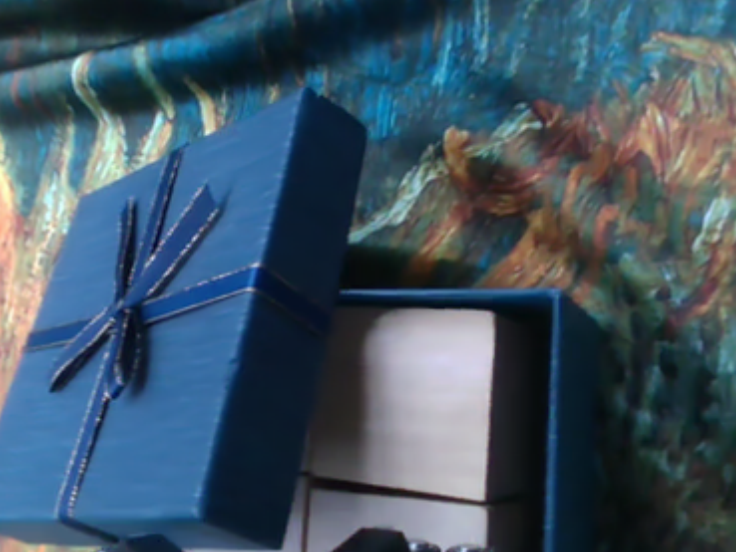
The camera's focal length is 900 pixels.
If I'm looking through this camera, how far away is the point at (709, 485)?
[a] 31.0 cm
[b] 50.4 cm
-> [a]
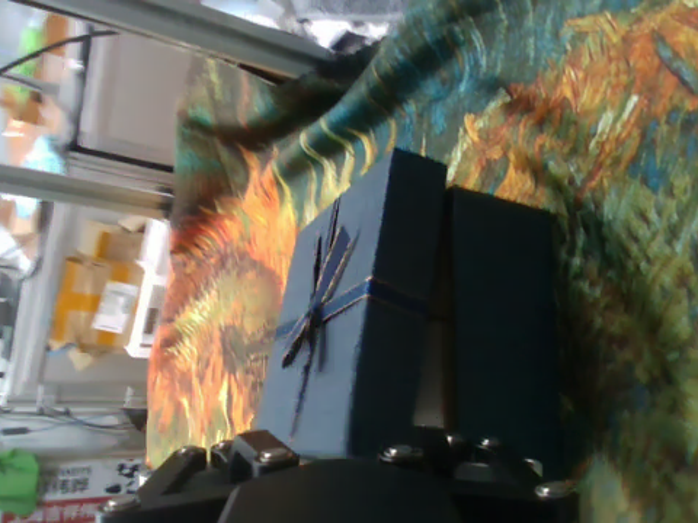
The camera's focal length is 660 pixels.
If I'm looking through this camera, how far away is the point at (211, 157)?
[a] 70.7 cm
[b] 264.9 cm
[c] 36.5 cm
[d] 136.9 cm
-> [a]
